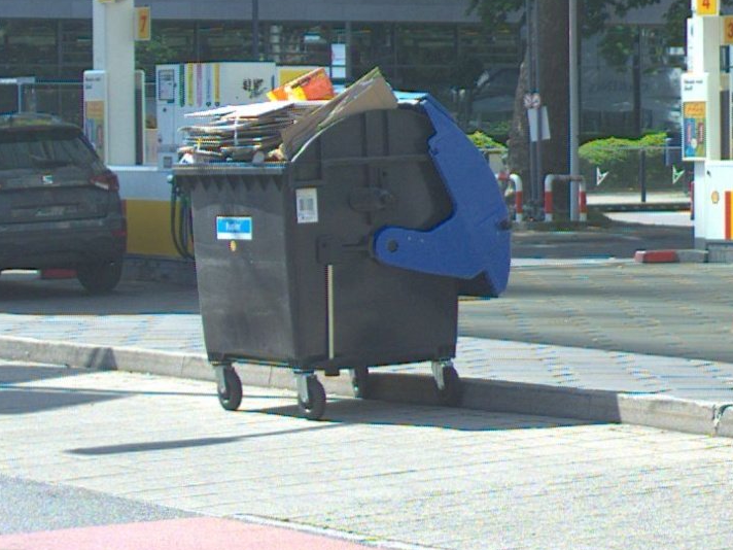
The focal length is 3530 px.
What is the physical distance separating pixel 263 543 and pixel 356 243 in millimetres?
4131

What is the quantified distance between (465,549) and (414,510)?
1.06 metres

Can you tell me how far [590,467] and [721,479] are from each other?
0.74 metres

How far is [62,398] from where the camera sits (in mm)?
18478

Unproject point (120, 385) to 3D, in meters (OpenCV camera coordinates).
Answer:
(-1.32, 0.59, 19.07)

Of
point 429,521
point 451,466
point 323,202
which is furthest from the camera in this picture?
point 323,202

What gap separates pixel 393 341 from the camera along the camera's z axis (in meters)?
16.6

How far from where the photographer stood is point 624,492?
44.0ft

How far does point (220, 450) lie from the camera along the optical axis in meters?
15.5

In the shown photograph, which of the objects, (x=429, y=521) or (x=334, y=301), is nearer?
(x=429, y=521)

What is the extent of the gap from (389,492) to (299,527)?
86 cm

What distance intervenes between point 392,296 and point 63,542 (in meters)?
4.23

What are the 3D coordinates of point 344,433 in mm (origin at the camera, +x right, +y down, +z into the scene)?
(-100, 718, 16164)

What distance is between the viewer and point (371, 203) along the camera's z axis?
650 inches

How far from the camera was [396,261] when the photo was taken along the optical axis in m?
16.6

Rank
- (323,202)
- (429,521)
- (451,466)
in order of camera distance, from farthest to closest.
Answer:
(323,202)
(451,466)
(429,521)

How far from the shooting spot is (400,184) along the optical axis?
1651 cm

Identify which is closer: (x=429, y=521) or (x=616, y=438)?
(x=429, y=521)

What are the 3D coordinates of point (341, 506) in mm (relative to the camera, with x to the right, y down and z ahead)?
(-95, 875, 13476)

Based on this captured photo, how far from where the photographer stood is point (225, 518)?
13.2 meters

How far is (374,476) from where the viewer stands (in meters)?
14.3

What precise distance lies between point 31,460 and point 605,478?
9.02 feet

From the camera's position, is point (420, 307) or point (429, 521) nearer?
point (429, 521)
